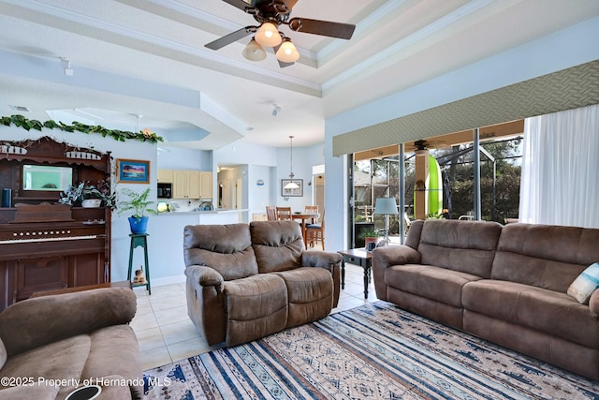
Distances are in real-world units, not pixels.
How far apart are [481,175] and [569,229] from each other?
1.39 metres

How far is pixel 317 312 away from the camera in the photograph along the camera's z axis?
9.20ft

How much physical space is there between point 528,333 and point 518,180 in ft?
6.43

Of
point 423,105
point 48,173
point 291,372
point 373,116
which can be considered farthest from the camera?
point 373,116

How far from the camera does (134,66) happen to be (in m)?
3.39

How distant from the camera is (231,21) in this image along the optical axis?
3021 millimetres

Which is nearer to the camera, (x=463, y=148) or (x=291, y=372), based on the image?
(x=291, y=372)

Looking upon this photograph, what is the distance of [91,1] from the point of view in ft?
8.18

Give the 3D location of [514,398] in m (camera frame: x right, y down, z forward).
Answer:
(1.30, 1.20, 1.75)

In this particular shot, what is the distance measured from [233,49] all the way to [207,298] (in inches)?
109

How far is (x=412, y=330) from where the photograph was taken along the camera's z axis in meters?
2.67

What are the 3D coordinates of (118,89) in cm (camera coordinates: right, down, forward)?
(-231, -141, 367)

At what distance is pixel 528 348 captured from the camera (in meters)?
2.14

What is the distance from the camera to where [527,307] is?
2125 millimetres

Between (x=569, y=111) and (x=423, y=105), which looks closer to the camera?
(x=569, y=111)

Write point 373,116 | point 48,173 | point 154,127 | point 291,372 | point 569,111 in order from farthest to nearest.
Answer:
1. point 154,127
2. point 373,116
3. point 48,173
4. point 569,111
5. point 291,372

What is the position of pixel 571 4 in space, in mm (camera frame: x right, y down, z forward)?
(2247, -1617, 2383)

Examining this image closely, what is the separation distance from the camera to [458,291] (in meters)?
2.56

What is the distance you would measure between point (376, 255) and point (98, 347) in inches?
106

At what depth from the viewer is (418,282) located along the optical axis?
2.89 m

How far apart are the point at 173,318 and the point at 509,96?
4.28 meters

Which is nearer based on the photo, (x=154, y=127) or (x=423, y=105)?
(x=423, y=105)

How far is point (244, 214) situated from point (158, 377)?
697cm
